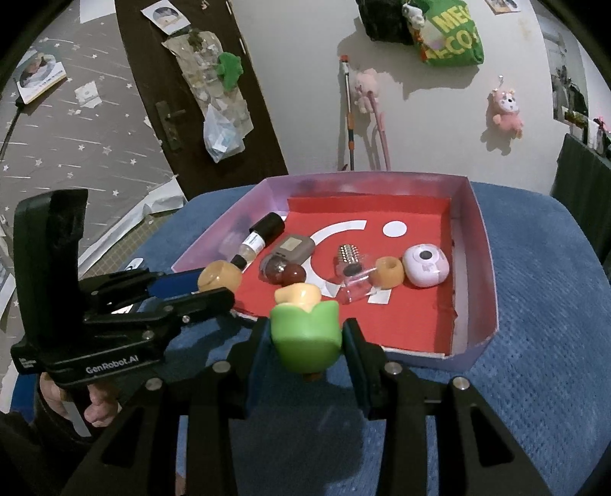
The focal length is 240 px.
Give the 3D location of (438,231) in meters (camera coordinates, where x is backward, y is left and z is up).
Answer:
(-0.260, -0.167, 0.042)

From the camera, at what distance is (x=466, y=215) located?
0.23 meters

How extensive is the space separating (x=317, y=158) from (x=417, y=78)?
0.85 metres

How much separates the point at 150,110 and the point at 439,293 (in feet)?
3.83

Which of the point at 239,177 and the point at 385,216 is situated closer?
the point at 385,216

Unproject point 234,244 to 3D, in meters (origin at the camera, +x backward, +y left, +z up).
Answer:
(-0.335, 0.107, 0.030)

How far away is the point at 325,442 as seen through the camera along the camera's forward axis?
139 millimetres

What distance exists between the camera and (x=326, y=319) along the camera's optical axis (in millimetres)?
108

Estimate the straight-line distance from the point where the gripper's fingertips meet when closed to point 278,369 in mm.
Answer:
93

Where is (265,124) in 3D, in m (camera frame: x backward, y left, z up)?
(-1.323, 0.269, 0.920)

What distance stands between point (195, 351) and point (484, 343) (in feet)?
0.90

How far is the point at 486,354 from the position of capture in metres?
0.14

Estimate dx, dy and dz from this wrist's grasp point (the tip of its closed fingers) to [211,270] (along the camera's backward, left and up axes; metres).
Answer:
(-0.038, 0.072, 0.032)

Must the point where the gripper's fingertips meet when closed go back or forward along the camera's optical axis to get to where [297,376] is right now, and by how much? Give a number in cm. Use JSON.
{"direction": "forward", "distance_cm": 5.9}

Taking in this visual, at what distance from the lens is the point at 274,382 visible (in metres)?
0.19

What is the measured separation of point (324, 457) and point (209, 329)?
0.19 metres

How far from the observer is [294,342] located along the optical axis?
0.341 ft

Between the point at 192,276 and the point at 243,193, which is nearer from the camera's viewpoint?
the point at 192,276

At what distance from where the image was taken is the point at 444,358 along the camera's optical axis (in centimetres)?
12.7

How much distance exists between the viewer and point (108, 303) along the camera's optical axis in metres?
0.14

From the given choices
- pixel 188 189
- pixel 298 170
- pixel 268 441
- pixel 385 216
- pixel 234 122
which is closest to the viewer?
pixel 268 441

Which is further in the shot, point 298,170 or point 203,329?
point 298,170

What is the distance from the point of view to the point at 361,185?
0.31 meters

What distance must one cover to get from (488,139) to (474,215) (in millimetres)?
1169

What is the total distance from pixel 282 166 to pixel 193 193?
777mm

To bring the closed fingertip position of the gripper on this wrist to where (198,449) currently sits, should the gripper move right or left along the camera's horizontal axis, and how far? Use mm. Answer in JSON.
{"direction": "left", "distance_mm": 29}

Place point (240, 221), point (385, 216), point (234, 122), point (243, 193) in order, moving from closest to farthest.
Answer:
point (385, 216) → point (240, 221) → point (243, 193) → point (234, 122)
